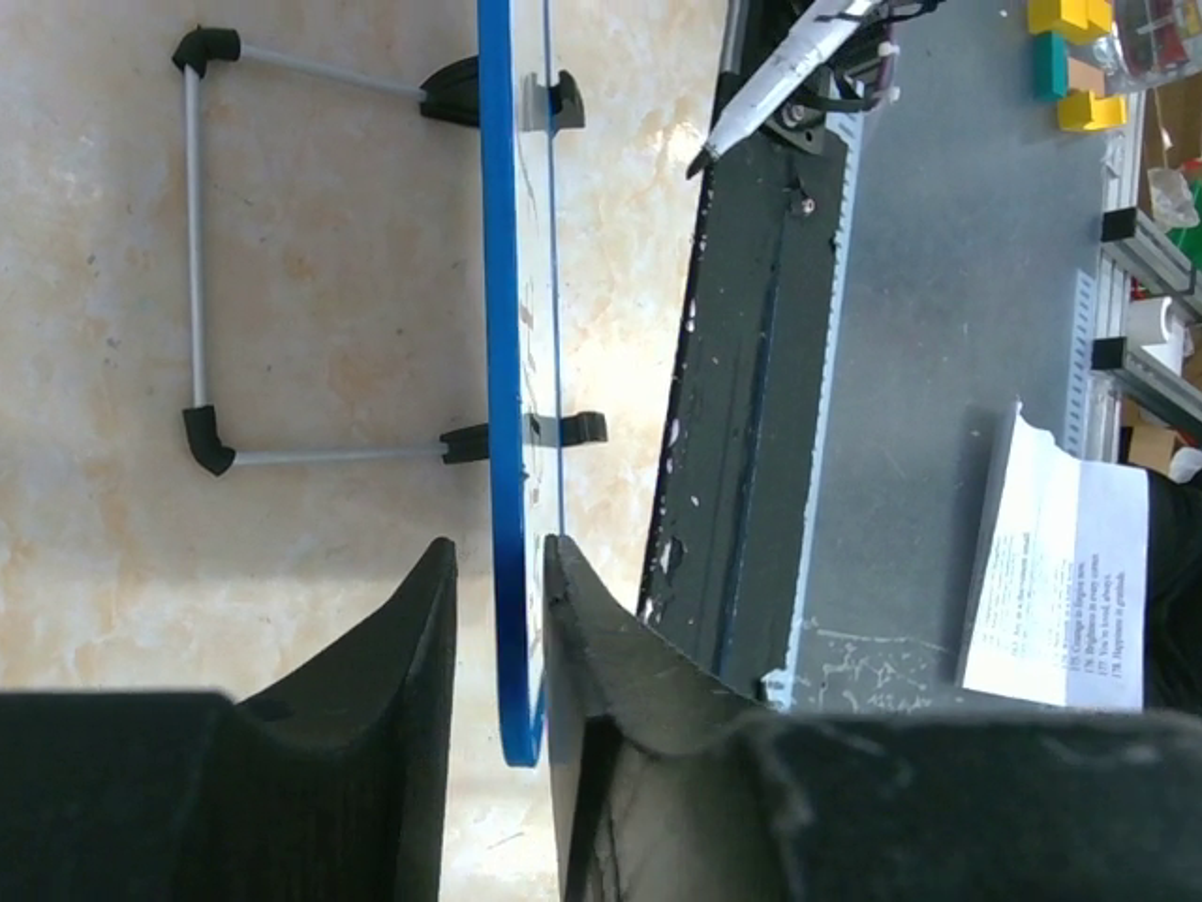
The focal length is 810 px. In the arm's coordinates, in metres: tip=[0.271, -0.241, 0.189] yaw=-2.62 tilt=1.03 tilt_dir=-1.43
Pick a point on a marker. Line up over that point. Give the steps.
Marker: at (778, 83)
Where the gripper would land: (501, 556)
Gap right in the image ≈ 0.061 m
Gap up in the image ≈ 0.101 m
Image right, in the arm's axes = (cos(yaw), sin(yaw)) = (cos(-2.62), sin(-2.62)) = (-0.867, -0.498)
Image up, in the arm's axes = (-sin(yaw), cos(yaw)) = (0.498, -0.867)
Move = gap right × image right + gap up × image up = 0.061 × (-0.867, -0.498) + 0.101 × (0.498, -0.867) = (-0.003, -0.118) m
Target = tip + move = (0.271, -0.241) + (-0.003, -0.118) = (0.268, -0.359) m
Distance to move = √((-0.003)² + (-0.118)²) = 0.118 m
Lined up before the move (within 0.02 m)? 0.118 ≥ 0.02, so no
